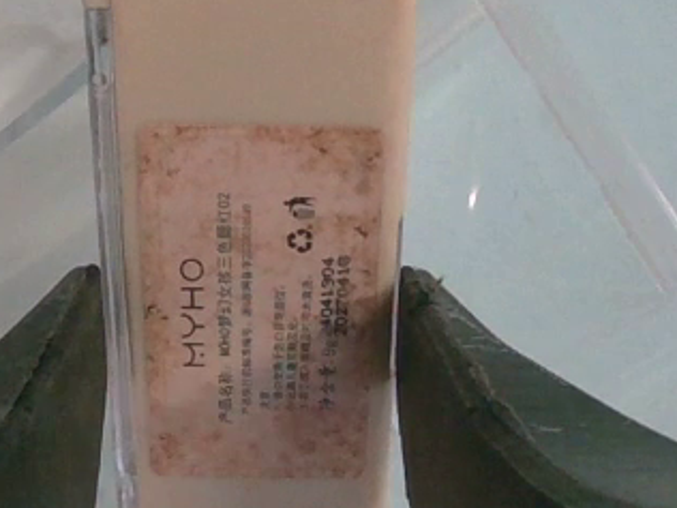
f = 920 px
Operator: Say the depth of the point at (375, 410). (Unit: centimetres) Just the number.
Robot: 13.8
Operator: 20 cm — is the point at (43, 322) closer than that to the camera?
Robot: yes
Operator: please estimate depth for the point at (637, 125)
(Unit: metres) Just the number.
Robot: 0.255
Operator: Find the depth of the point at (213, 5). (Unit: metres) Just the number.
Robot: 0.115
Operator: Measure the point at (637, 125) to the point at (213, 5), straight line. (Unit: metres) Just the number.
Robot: 0.170
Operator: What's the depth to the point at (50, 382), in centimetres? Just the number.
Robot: 9.8
